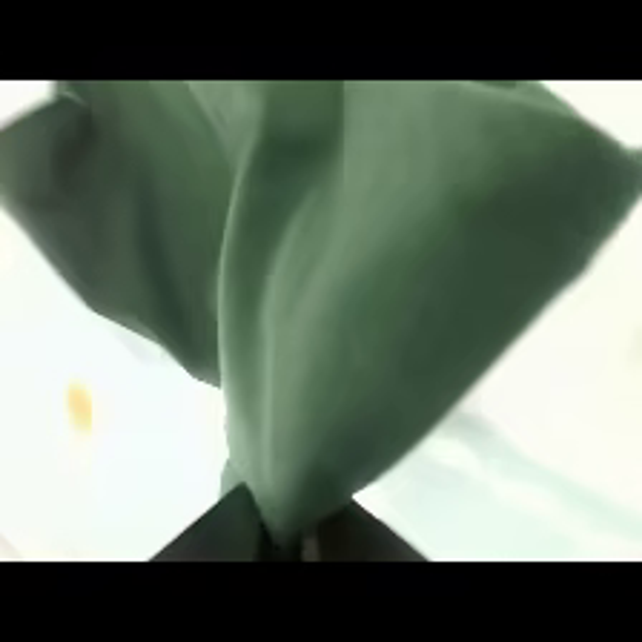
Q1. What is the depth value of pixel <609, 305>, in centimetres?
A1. Around 21.2 centimetres.

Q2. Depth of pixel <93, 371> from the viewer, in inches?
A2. Around 18.1 inches.

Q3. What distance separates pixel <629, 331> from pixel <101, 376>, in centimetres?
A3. Around 33.8 centimetres.

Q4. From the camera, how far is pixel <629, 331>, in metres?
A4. Around 0.210 metres.

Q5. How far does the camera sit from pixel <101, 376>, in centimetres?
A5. Around 45.3 centimetres.

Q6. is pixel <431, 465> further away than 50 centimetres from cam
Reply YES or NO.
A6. NO.

